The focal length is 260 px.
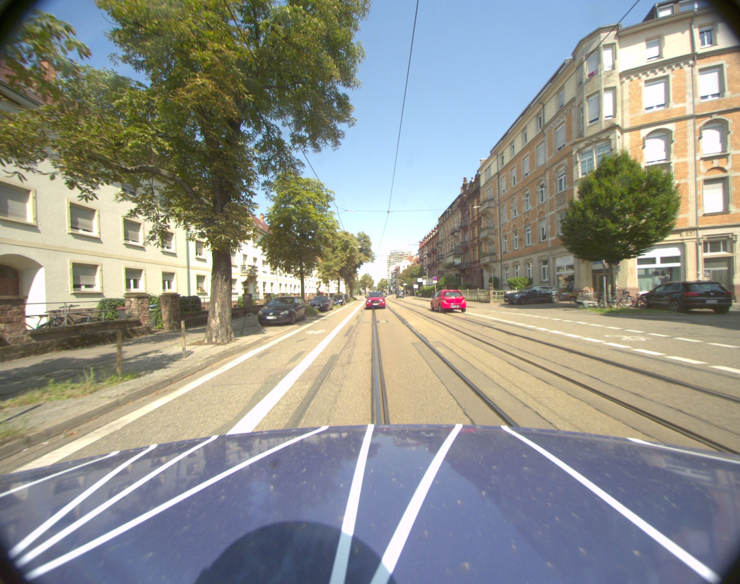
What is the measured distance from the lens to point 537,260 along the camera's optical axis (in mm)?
26877

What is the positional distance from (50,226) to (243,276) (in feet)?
56.9

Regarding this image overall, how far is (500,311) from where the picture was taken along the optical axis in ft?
60.0

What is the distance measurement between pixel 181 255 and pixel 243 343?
1678 cm

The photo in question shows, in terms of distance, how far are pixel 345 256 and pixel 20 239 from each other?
2838 cm

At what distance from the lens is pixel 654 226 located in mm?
13524

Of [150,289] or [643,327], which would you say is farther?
[150,289]

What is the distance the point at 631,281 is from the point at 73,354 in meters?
29.9

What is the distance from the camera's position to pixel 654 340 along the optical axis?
7501 millimetres

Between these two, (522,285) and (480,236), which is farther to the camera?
(480,236)

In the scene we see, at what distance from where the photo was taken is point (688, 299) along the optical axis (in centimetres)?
1302

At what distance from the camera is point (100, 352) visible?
7.81 m

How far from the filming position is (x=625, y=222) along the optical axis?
45.9 feet

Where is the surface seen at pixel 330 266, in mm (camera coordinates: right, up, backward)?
(-4560, 3178, -28661)

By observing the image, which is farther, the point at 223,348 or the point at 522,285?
the point at 522,285

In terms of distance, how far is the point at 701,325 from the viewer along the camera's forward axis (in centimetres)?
977

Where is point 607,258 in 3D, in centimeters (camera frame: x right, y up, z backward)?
(1385, 215, -1528)

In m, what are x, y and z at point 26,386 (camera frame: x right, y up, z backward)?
(-6.62, -1.76, -4.99)

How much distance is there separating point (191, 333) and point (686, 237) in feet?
100

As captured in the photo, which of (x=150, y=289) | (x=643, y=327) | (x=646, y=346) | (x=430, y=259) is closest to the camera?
(x=646, y=346)

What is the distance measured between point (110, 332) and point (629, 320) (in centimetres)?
2094

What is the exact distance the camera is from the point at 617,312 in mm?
14008

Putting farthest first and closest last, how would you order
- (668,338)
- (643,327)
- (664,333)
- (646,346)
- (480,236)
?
(480,236), (643,327), (664,333), (668,338), (646,346)
